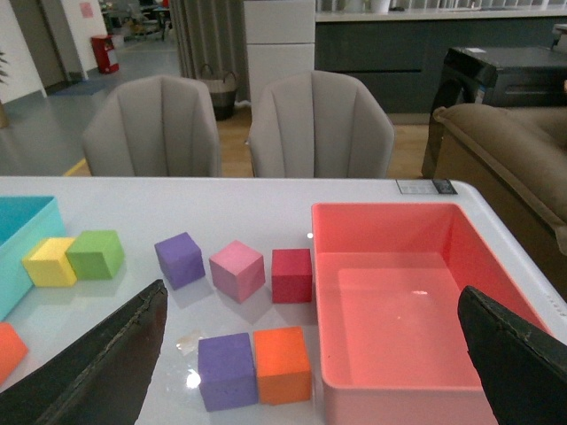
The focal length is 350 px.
> how far away is the spot at pixel (259, 174) from the camera in this shot
Reply in plain English.
The spot at pixel (259, 174) sits about 38.8 inches away.
> Which is the closer of the two, the pink bin at (403, 310) or the spot at pixel (165, 86)? Reply in plain English.
That would be the pink bin at (403, 310).
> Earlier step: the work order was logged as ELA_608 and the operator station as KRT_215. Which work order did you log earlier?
The work order was ELA_608.
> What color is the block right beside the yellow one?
It is green.
> Looking at this photo, what's the depth of the spot at pixel (31, 312)? Reply in plain English.
Estimated at 22.0 inches.
> How far is the pink bin at (403, 310) from the spot at pixel (259, 174)? Reply in plain English.
Close to 22.5 inches.
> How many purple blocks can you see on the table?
There are two purple blocks.
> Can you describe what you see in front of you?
I see a white table with several colorful blocks spread over it and an open, empty bin on the right. Part of another bin shows at the left edge. Behind the table are two light-colored chairs, some cabinets and a brown upholstered seat.
